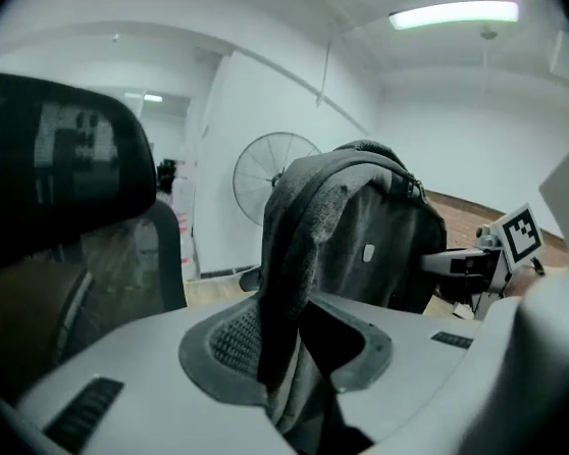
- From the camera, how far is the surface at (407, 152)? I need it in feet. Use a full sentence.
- The estimated depth of the surface at (407, 152) from the camera is 6.1 feet.
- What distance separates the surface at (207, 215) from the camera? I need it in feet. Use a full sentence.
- The surface at (207, 215) has a depth from the camera of 4.2 feet.
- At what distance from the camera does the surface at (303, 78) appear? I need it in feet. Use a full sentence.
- In camera coordinates, the surface at (303, 78) has a depth of 3.8 feet.
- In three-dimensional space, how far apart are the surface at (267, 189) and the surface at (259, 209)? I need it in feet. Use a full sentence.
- The estimated distance from the surface at (259, 209) to the surface at (267, 189) is 0.6 feet.
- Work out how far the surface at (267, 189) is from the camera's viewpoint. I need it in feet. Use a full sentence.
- The camera sees the surface at (267, 189) at a depth of 4.0 feet.
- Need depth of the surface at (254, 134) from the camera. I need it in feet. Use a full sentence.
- From the viewpoint of this photo, the surface at (254, 134) is 4.0 feet away.
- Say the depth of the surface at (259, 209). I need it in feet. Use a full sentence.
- The surface at (259, 209) is at a depth of 4.2 feet.
